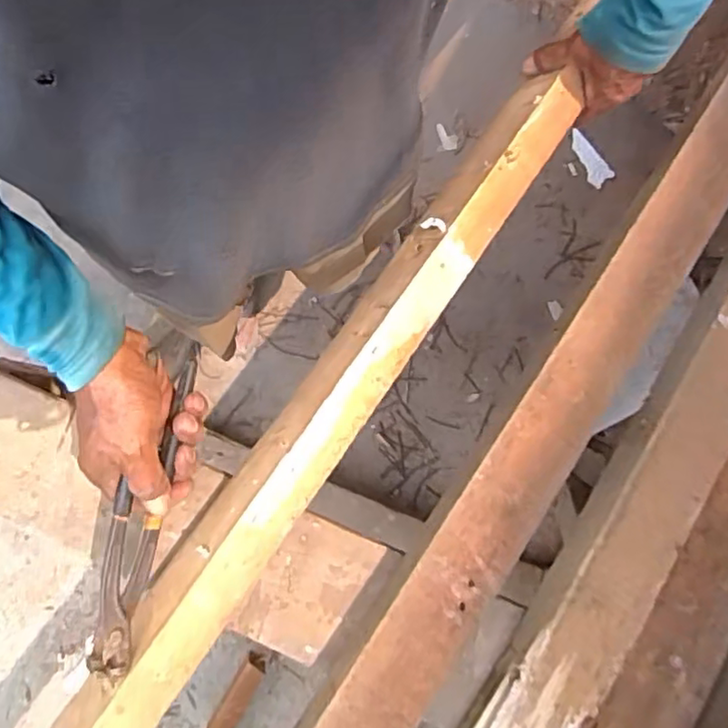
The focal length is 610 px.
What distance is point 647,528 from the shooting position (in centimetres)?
55.7

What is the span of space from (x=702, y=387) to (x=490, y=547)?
22.8 centimetres

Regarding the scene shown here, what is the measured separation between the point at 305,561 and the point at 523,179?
0.374 metres

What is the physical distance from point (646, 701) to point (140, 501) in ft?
1.280

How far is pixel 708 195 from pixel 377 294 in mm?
311

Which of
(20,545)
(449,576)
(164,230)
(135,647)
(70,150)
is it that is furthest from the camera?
(20,545)

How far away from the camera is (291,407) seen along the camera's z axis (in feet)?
1.695

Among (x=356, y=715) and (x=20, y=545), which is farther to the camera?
(x=20, y=545)

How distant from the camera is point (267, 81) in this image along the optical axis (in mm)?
263

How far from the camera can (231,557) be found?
474 mm

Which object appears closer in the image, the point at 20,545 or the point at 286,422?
the point at 286,422

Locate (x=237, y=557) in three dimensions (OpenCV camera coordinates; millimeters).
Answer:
(-98, 134, 476)

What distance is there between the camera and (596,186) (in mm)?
1423

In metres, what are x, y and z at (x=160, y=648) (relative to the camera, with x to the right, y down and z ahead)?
(-0.149, 0.193, 0.462)

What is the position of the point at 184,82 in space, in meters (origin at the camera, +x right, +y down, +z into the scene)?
(-0.079, -0.123, 0.240)

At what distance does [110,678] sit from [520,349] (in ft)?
3.552

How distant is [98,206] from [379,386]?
25.9 centimetres

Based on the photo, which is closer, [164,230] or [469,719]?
[164,230]

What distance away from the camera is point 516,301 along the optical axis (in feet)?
4.566

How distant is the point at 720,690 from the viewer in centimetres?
56.5

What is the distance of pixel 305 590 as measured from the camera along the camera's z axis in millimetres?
543

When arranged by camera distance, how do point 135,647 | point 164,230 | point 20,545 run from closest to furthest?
point 164,230 < point 135,647 < point 20,545

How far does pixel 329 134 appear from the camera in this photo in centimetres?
36.0
